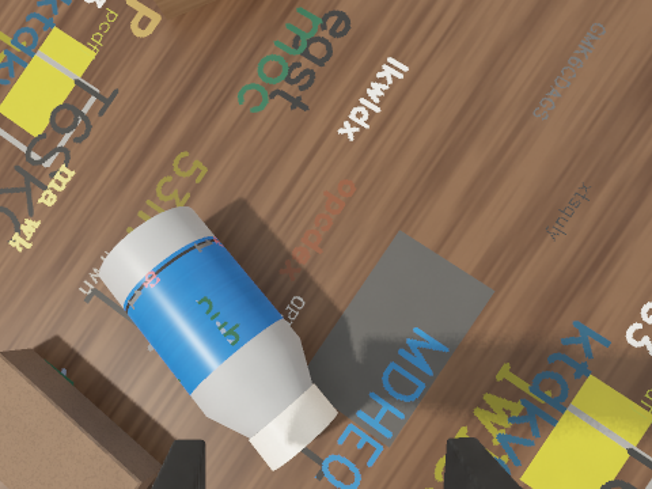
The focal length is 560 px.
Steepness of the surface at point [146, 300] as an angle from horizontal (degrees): 23°
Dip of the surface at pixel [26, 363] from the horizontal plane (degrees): 90°
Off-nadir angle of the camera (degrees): 8°
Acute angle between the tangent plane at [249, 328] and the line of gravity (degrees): 53°
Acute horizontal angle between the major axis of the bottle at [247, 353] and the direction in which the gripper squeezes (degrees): 49°
